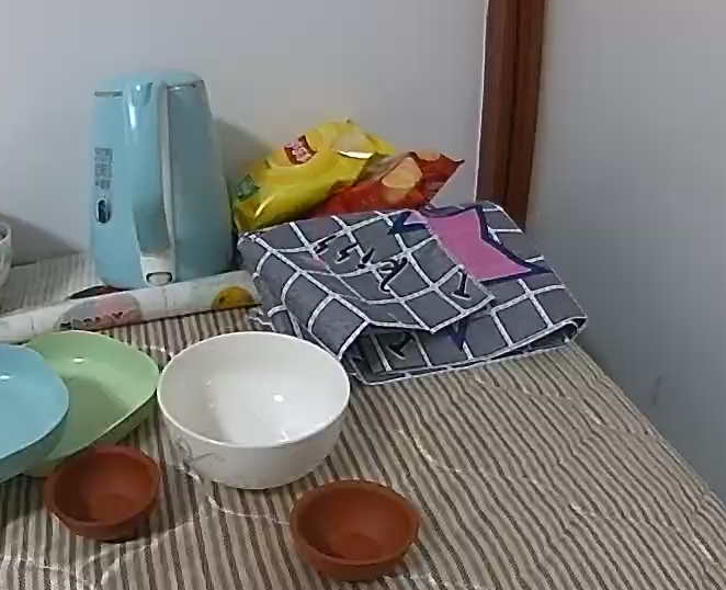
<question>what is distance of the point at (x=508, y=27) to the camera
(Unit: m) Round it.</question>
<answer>Approx. 0.77 meters</answer>
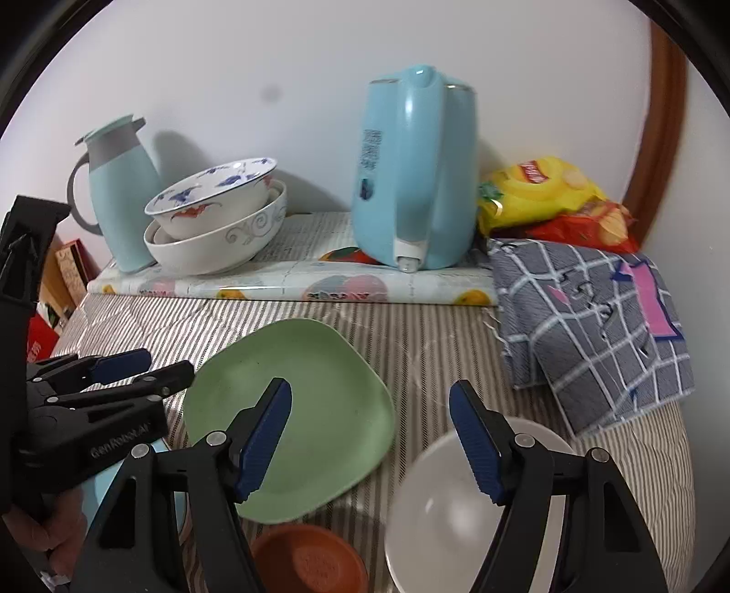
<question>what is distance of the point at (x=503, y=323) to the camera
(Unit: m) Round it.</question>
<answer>Approx. 0.23 meters</answer>
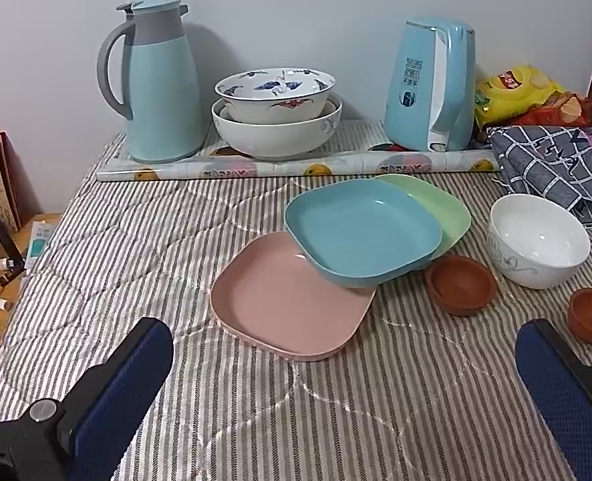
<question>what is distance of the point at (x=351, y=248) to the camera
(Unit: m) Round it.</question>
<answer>Approx. 0.41 meters</answer>
